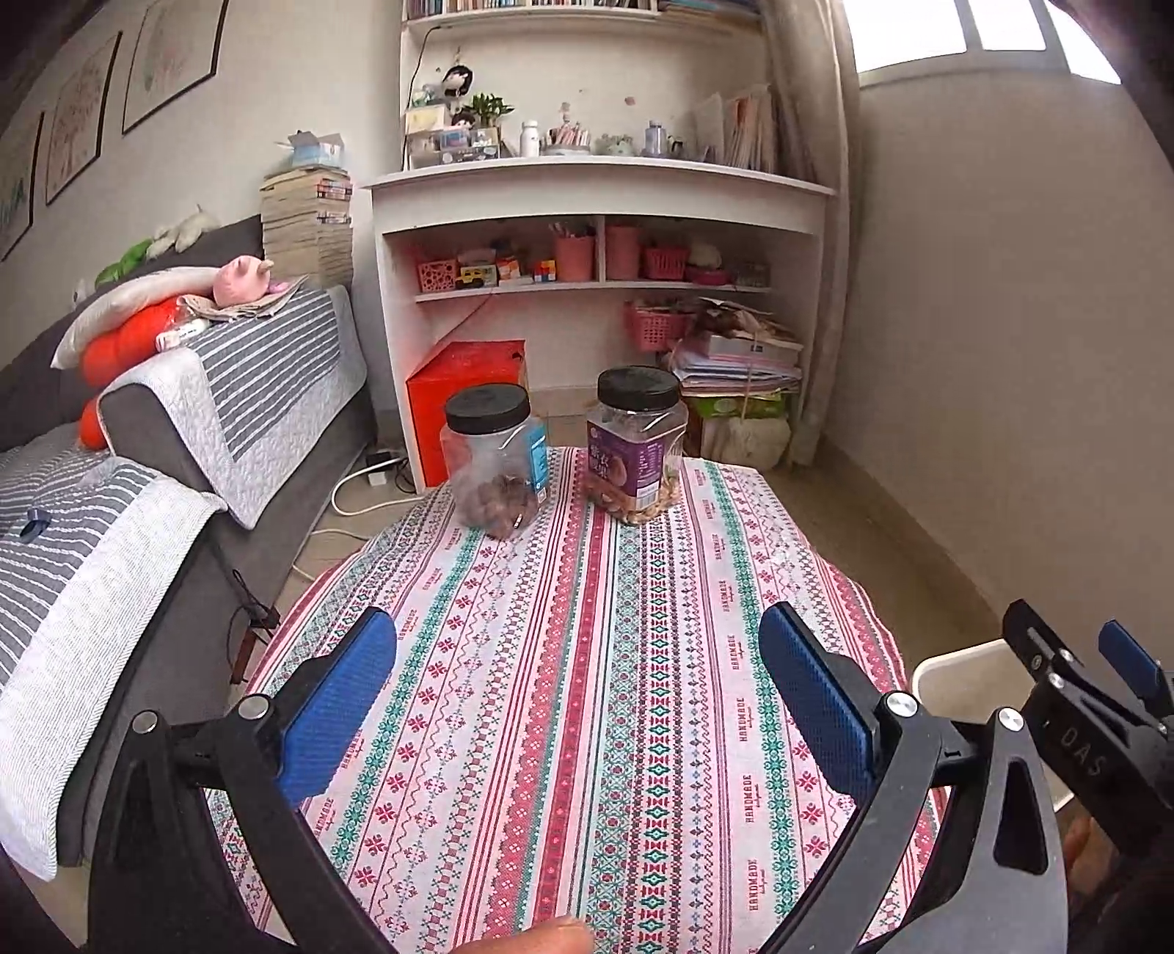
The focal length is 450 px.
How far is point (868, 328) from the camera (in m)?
0.887
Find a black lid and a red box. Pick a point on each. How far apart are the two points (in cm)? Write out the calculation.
Black lid: at (486, 409), depth: about 46.1 cm
Red box: at (462, 365), depth: about 106.0 cm
Gap across the image: about 28.5 cm
Depth gap = 106.0 - 46.1 = 59.9 cm
Distance = sqrt(gap across the image^2 + depth gap^2) = sqrt(28.5^2 + 59.9^2) = 66.3 cm
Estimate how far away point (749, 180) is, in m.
0.741
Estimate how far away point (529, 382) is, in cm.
138.0
